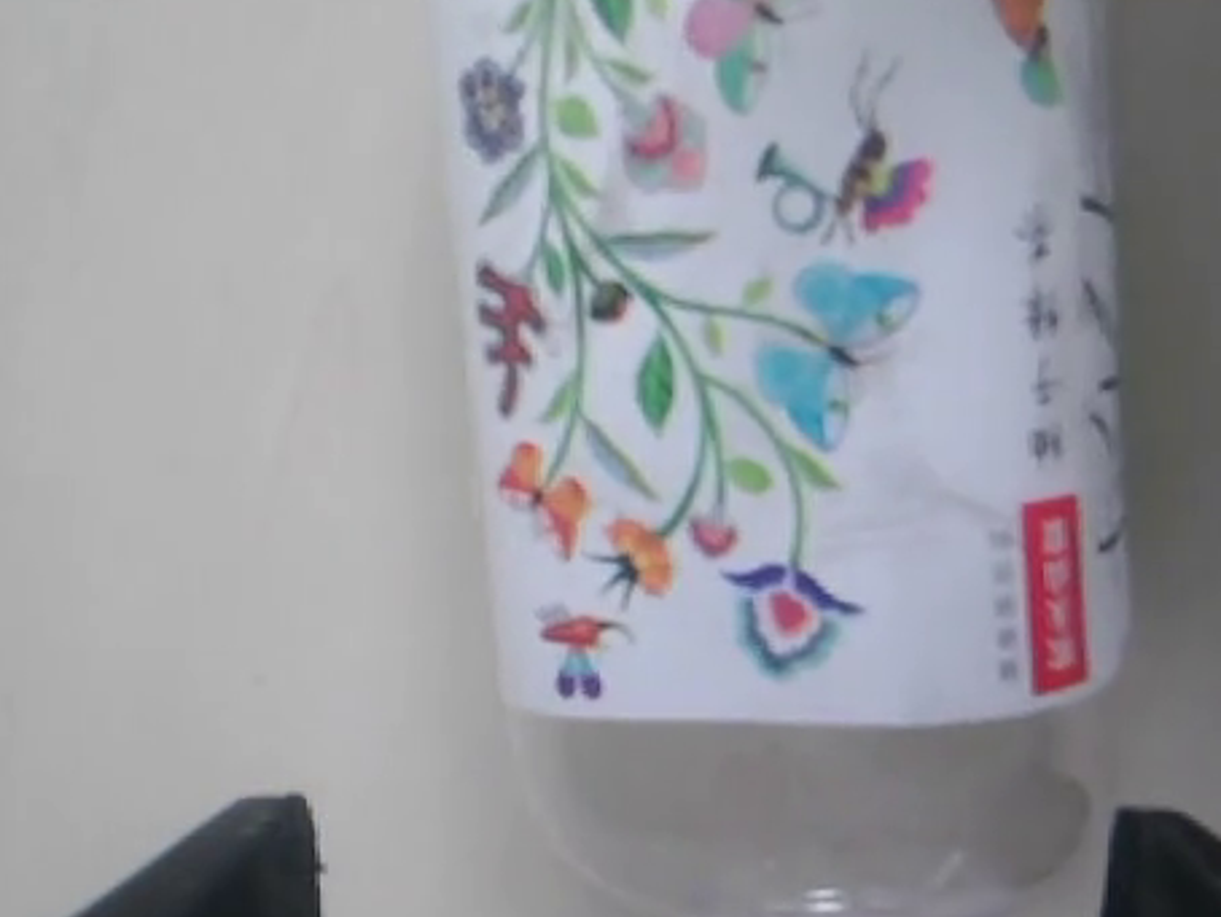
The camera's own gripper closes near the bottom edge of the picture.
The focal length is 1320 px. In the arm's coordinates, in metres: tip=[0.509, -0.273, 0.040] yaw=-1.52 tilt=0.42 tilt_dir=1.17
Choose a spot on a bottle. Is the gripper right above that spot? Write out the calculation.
Bottle: at (783, 203)
Spot straight below the gripper: (747, 878)
Gap right in the picture ≈ 0.004 m
Gap up in the picture ≈ 0.061 m
Picture right, in the arm's axes = (cos(yaw), sin(yaw)) = (cos(-1.52), sin(-1.52)) = (0.051, -0.999)
Picture up, in the arm's axes = (-sin(yaw), cos(yaw)) = (0.999, 0.051)
Move = gap right × picture right + gap up × picture up = 0.004 × (0.051, -0.999) + 0.061 × (0.999, 0.051) = (0.061, -0.001) m
New position = tip + move = (0.509, -0.273) + (0.061, -0.001) = (0.570, -0.274) m
Distance to move = √(0.061² + (-0.001)²) = 0.061 m
Lined up (within 0.02 m)? 0.061 ≥ 0.02, so no
